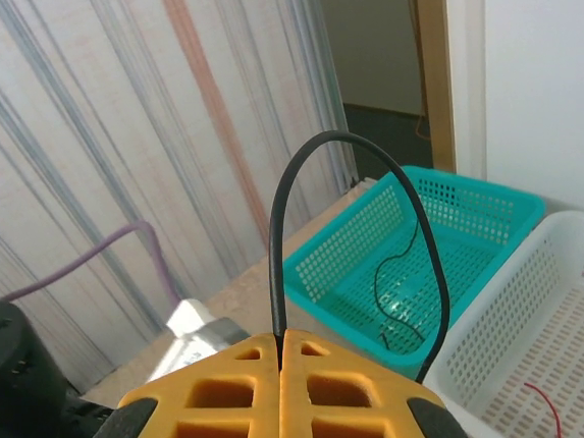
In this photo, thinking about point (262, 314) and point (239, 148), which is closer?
point (262, 314)

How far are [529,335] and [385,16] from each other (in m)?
2.337

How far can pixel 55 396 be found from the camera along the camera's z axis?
0.686ft

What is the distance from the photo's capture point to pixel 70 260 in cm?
65.8

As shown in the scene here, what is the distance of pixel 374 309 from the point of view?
644 mm

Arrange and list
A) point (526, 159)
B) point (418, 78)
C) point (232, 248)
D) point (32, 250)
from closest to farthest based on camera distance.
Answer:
point (32, 250) < point (526, 159) < point (232, 248) < point (418, 78)

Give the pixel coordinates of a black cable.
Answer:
[278, 230]

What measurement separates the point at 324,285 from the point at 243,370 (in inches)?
24.39

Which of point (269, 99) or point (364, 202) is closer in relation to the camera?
point (364, 202)

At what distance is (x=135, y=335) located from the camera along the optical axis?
0.777m

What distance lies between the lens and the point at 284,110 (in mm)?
826

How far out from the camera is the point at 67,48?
1.833 ft

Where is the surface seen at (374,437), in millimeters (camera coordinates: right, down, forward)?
(13, 33, 62)

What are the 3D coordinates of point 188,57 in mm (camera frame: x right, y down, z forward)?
(-177, -275, 669)

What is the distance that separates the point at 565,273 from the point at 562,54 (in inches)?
12.10

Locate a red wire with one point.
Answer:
[555, 416]

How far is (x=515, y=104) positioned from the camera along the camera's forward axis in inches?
25.73

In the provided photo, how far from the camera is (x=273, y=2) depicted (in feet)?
2.389

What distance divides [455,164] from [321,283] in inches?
15.12
